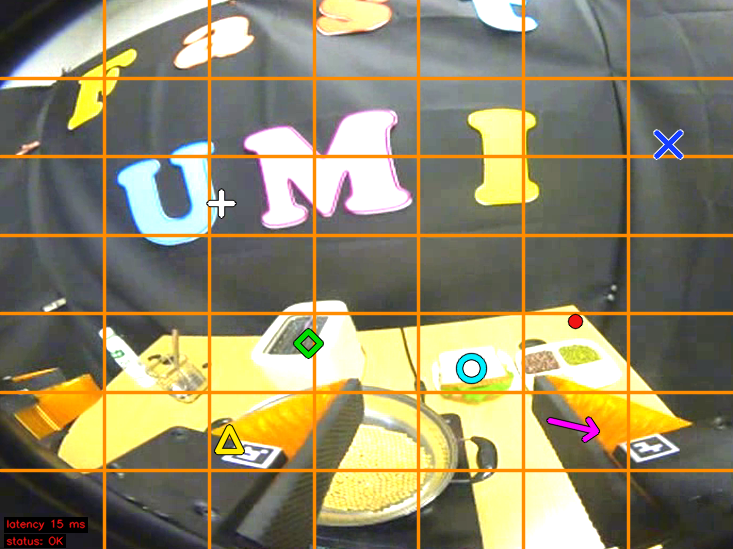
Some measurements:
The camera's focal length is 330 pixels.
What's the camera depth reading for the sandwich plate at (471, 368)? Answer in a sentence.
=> The sandwich plate at (471, 368) lies at roughly 45.2 centimetres from the camera.
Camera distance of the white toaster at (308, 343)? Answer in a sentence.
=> Measured from the camera, the white toaster at (308, 343) is 47.9 centimetres away.
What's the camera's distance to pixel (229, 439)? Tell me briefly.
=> The camera sees pixel (229, 439) at a depth of 8.0 centimetres.
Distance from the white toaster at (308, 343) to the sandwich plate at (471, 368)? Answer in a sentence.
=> As the crow flies, the sandwich plate at (471, 368) to the white toaster at (308, 343) is 25.1 centimetres.
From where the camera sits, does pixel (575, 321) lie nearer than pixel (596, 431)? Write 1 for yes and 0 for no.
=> 0
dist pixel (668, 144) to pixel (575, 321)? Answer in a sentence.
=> A straight line from pixel (668, 144) to pixel (575, 321) would be 57.4 centimetres long.
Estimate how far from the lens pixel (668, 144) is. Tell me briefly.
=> Pixel (668, 144) has a depth from the camera of 43.6 centimetres.
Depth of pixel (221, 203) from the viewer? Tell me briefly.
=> The range from the camera to pixel (221, 203) is 72.6 centimetres.
